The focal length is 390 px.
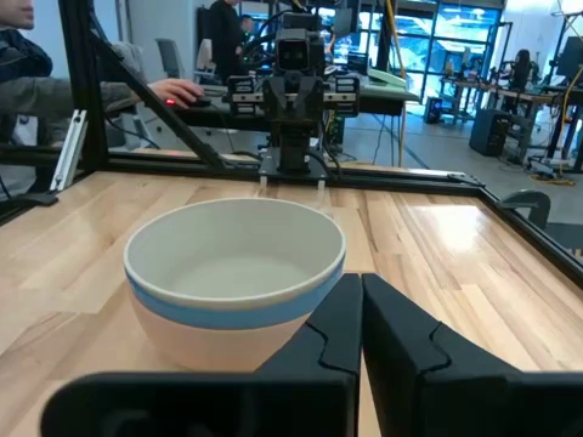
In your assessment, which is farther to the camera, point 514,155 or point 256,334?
point 514,155

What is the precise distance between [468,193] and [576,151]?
3.884 m

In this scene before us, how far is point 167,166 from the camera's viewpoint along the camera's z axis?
0.749 m

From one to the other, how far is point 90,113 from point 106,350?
1.737ft

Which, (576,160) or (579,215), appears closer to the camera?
(579,215)

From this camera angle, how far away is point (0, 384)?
302 mm

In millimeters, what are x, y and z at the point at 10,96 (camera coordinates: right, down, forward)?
(-519, -227, 779)

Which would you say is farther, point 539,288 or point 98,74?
point 98,74

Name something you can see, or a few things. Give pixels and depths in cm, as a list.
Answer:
- table (452, 267): 47.4 cm

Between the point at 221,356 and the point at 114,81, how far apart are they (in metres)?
0.636

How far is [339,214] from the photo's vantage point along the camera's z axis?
24.35 inches

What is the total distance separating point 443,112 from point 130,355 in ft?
15.910

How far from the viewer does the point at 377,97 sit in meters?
1.123

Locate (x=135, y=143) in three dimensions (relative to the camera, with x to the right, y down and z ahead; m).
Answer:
(-0.337, -0.163, 0.894)

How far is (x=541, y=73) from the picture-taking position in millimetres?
3877

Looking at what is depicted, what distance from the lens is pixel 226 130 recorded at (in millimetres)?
1185

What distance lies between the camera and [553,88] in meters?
3.497

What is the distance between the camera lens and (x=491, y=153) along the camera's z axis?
4111 mm
